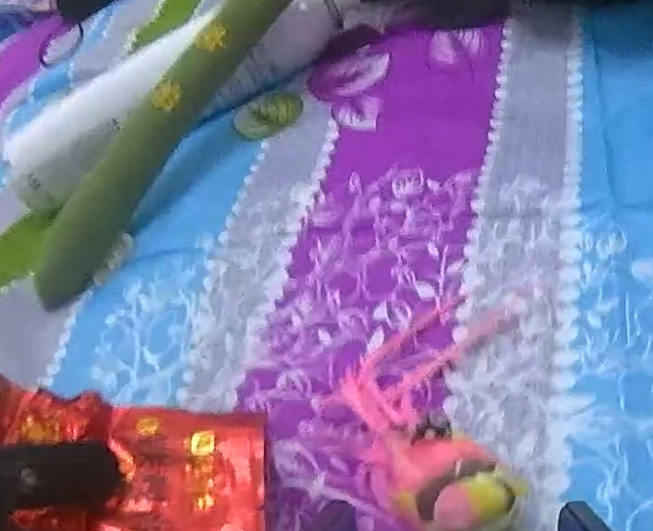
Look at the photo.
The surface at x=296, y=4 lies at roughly three hundred sixty-seven millimetres from the camera.
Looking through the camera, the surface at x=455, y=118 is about three hundred twenty-two millimetres away.
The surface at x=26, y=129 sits three hundred ninety-nine millimetres from the camera.
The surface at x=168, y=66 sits three hundred seventy-four millimetres from the camera.
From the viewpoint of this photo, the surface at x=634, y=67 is three hundred four millimetres away.
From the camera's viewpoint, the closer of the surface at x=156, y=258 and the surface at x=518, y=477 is the surface at x=518, y=477.
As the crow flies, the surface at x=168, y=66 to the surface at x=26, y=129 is one hundred five millimetres.
